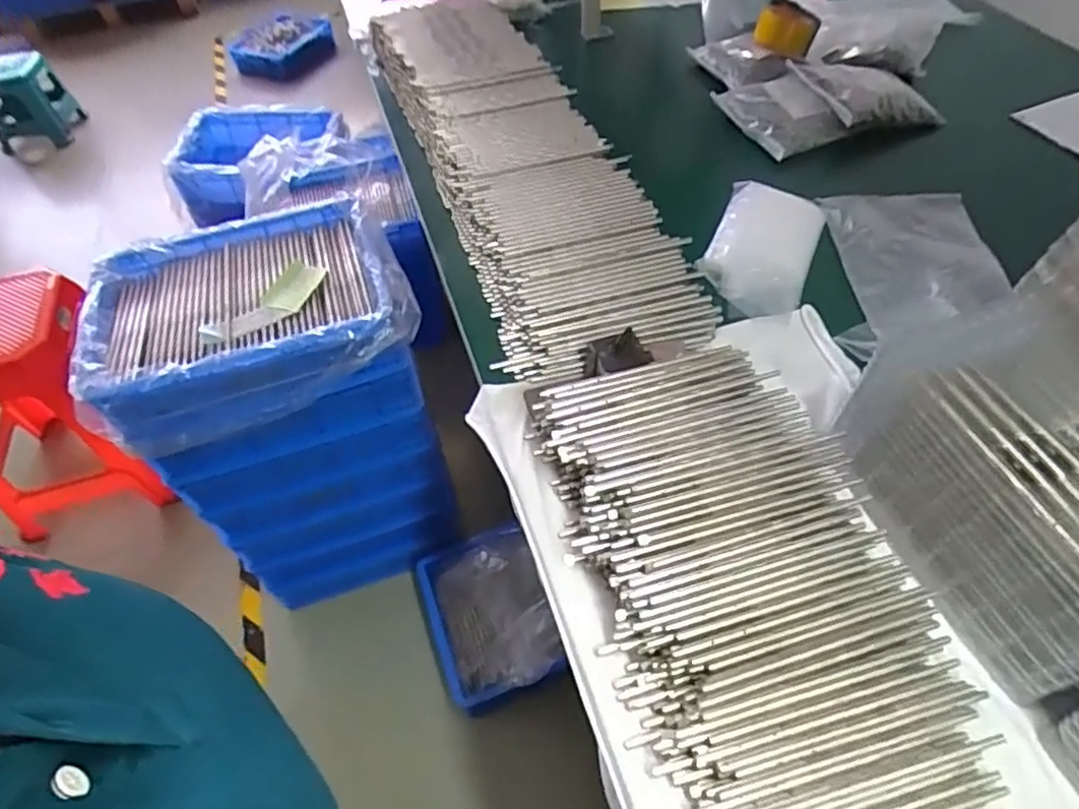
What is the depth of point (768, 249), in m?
0.845
